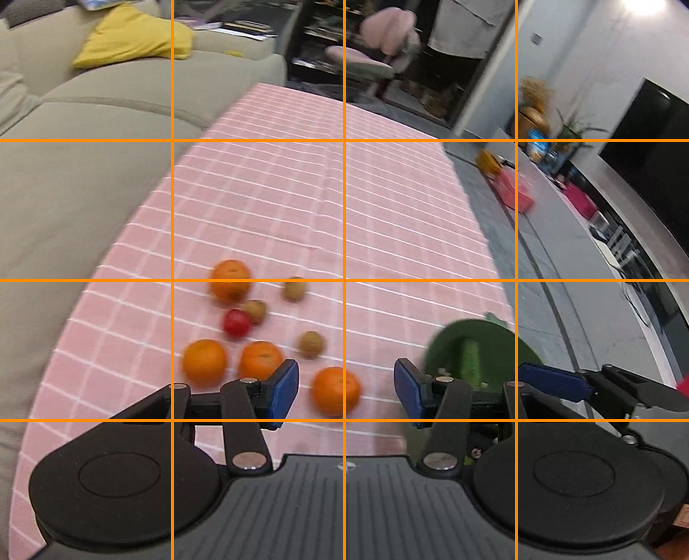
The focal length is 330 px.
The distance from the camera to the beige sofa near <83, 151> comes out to 40.1 centimetres.
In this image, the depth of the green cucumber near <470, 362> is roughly 30.3 centimetres.
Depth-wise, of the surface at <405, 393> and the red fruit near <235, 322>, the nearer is the surface at <405, 393>.
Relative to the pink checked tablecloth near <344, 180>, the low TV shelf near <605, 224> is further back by 85.5 centimetres.
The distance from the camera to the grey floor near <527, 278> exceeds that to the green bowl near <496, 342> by 105.7 centimetres.
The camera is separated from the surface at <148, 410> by 7.5 centimetres.
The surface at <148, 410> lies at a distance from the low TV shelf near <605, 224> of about 210.9 centimetres.
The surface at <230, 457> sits 6.0 centimetres from the camera.
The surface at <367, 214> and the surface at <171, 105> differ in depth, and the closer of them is the surface at <367, 214>.
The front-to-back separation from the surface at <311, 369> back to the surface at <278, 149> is 26.8 centimetres.
